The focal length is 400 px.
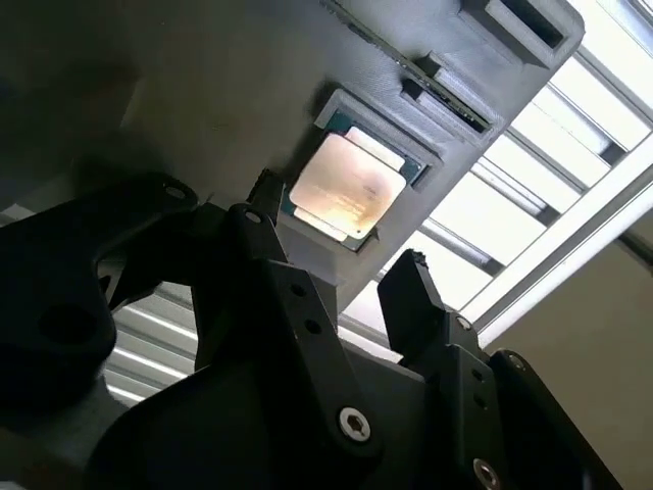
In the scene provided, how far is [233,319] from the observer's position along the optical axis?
0.293 feet

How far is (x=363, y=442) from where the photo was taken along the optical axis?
6.0cm

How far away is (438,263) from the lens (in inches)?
8.91

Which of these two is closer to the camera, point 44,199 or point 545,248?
point 44,199

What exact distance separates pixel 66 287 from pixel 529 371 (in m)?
0.110

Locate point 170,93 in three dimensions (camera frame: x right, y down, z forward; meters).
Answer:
(-0.066, -0.064, 0.170)

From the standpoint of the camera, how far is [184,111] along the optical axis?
0.174 meters

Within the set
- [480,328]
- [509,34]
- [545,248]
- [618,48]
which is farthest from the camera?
[480,328]

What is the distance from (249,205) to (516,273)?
17.5 centimetres

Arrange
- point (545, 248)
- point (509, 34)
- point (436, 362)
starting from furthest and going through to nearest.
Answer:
1. point (545, 248)
2. point (509, 34)
3. point (436, 362)

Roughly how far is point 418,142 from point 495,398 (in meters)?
0.117

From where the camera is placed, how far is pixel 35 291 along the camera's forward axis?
0.200 feet

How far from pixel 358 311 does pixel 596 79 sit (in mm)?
165

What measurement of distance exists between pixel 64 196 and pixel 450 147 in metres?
0.186

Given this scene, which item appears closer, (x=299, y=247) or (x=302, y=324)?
(x=302, y=324)

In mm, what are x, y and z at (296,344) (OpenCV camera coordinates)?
(-5, 18, 71)

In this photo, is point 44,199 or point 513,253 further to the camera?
point 513,253

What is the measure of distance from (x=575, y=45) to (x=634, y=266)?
1.182 ft

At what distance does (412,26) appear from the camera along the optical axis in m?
0.157

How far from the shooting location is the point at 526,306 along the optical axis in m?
0.241

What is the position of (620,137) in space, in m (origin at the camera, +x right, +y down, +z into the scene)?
(0.140, -0.051, 0.190)

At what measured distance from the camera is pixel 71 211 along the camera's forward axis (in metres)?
0.080

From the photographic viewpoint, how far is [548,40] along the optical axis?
5.63 inches
